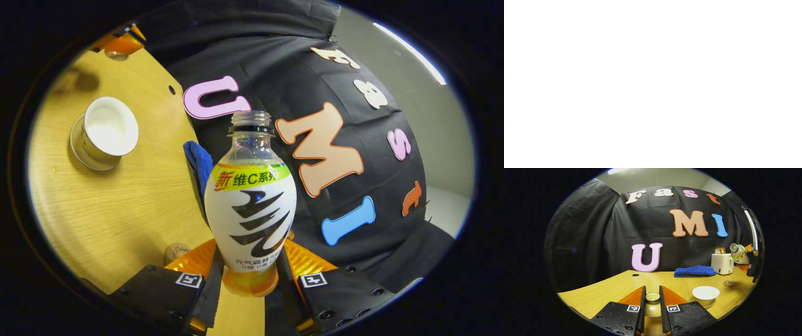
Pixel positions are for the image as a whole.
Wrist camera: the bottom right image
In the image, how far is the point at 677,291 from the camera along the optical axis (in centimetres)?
28.4

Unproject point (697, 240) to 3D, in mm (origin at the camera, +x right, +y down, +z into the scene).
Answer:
(429, -142, 617)

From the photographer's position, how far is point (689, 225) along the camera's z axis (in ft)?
1.991

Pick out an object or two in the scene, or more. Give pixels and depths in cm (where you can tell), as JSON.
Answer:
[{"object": "blue cloth", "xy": [694, 271], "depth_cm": 44.5}, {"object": "cream toaster", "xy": [722, 263]}]

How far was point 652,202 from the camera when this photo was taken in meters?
0.703

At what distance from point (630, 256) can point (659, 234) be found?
0.396m

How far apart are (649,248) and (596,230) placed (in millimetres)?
631

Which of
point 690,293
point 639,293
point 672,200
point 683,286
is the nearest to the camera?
point 639,293

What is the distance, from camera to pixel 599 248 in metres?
0.626

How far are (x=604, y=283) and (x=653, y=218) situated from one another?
2.524 ft

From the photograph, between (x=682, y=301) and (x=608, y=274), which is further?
(x=608, y=274)

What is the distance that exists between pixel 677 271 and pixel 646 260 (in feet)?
1.157

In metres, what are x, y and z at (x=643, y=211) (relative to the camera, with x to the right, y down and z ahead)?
(-0.104, -0.543, 0.735)

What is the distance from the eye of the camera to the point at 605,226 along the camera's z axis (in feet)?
2.281

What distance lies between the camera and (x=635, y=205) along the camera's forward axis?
757 mm

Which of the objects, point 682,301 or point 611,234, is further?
point 611,234

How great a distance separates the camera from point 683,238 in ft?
2.134

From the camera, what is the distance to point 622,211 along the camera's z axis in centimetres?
78.5
